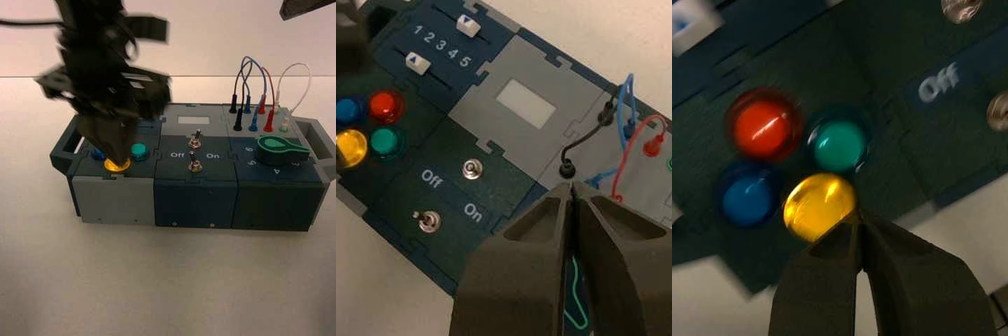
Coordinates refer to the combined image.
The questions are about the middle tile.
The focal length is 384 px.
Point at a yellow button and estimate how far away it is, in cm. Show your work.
Location: (349, 145)
Edges: (345, 129), (359, 163)
Span in pixels = sqrt((359 - 345)**2 + (163 - 129)**2) = 37 px
Actual span ~ 3.2 cm
Depth = focal length * actual span / span in pixels = 384 * 3.2 / 37 = 33.2 cm
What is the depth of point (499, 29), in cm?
35.9
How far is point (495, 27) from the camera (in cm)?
35.9
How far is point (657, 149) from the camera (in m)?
0.32
